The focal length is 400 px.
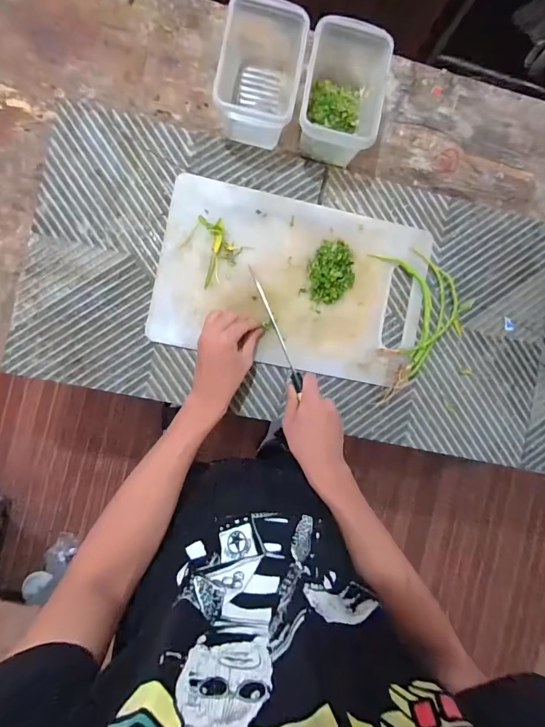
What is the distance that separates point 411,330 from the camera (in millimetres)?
618

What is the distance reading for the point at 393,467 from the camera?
159.7 centimetres

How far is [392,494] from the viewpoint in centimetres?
159.3

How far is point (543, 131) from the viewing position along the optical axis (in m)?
0.647

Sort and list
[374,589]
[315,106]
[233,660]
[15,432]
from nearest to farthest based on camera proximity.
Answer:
[233,660] → [374,589] → [315,106] → [15,432]

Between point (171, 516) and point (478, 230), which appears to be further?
point (478, 230)

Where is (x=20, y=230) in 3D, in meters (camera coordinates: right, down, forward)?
(-0.358, -0.188, 0.570)

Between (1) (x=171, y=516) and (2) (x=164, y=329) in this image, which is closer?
(1) (x=171, y=516)

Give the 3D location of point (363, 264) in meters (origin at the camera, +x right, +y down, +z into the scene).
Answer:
(0.138, -0.150, 0.609)

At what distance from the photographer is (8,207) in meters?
0.571

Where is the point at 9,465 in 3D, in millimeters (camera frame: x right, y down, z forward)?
(-912, 353, 1392)

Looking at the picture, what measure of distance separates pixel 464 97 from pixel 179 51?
44.8 cm

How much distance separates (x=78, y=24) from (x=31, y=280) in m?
0.380

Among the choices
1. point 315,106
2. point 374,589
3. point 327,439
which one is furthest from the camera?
point 315,106

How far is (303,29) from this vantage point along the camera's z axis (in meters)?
0.525

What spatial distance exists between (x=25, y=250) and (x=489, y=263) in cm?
69.9

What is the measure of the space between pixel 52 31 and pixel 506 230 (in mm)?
741

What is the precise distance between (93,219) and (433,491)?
1.566 meters

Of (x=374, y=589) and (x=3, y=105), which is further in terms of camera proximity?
(x=3, y=105)

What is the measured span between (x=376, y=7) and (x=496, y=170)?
81.5 centimetres

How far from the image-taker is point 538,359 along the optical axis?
64.5 cm

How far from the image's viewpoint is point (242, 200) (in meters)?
0.596

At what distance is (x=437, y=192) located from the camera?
633mm
